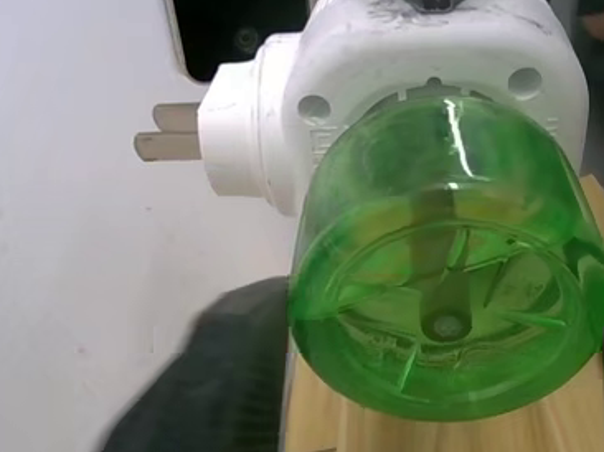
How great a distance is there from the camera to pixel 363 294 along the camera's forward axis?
0.295ft

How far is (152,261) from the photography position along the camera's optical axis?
423 mm

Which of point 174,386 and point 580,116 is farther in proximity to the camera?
point 580,116

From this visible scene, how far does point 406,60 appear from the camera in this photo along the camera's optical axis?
0.353 feet

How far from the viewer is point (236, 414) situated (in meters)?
0.07

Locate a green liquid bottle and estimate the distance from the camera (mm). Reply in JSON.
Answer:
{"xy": [441, 256], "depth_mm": 85}

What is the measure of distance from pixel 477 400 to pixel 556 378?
0.01m

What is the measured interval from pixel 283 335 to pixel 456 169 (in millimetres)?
32

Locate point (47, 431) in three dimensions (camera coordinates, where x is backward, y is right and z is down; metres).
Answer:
(-0.297, -0.111, 0.091)

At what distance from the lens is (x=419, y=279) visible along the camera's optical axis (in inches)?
3.45

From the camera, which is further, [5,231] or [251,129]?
[5,231]

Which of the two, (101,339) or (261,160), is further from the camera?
(101,339)

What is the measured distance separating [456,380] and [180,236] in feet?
1.26

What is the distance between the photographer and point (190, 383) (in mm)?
70

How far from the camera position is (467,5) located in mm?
112

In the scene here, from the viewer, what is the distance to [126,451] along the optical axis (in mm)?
64

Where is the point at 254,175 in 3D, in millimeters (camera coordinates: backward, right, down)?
(-127, -9, -10)
